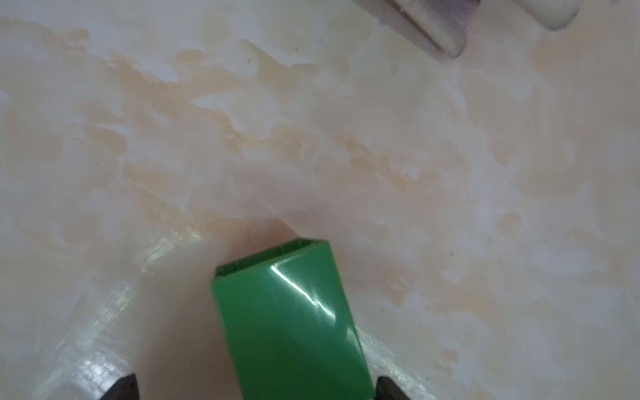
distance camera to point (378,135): 128 millimetres
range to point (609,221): 150 millimetres
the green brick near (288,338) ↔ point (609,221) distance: 135 millimetres
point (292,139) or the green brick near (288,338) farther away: Point (292,139)
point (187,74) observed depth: 111 millimetres
